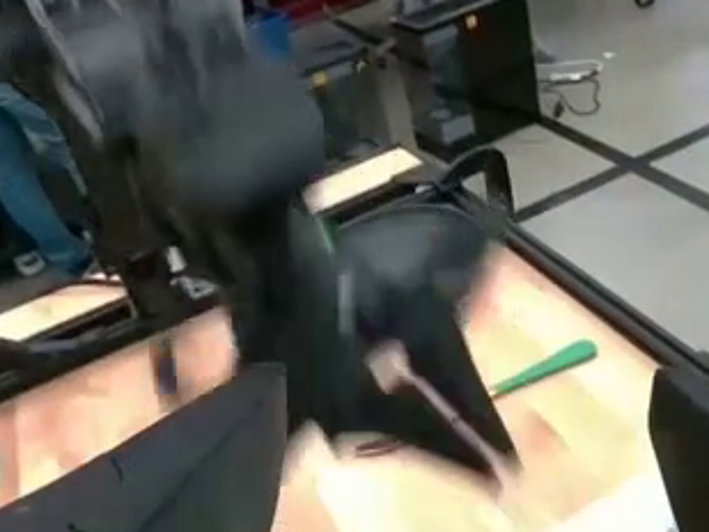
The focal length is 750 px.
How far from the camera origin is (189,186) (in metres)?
0.282

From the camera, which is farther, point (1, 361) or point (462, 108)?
point (462, 108)

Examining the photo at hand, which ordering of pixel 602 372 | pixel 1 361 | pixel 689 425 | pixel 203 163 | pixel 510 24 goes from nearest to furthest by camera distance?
1. pixel 689 425
2. pixel 203 163
3. pixel 602 372
4. pixel 1 361
5. pixel 510 24

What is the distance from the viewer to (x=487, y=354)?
0.681 meters

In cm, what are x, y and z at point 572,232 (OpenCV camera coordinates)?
(67.8, -10.3, 226.0)

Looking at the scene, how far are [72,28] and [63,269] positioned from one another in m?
2.384

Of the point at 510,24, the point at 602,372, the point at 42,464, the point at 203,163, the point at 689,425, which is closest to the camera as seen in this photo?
the point at 689,425

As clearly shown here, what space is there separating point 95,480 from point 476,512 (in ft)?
1.700

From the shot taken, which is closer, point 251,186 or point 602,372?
point 251,186

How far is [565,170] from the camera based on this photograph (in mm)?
2548

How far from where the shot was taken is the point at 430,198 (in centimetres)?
88.8

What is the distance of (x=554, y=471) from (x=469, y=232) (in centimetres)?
31.0

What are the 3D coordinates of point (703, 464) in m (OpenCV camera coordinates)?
(0.043, 0.024, 0.088)

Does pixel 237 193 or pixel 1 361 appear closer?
pixel 237 193

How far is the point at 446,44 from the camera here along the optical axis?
2.574 metres

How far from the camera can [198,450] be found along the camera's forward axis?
0.245ft

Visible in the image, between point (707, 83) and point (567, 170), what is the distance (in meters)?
0.802

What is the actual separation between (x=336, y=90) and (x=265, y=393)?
97.77 inches

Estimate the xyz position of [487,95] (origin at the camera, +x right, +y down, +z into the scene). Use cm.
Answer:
(50.2, -63.8, 274.2)

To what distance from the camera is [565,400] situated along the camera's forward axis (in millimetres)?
611

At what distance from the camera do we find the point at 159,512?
64 millimetres

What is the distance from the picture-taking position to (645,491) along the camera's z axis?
48.0cm

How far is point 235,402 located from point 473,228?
2.377 feet
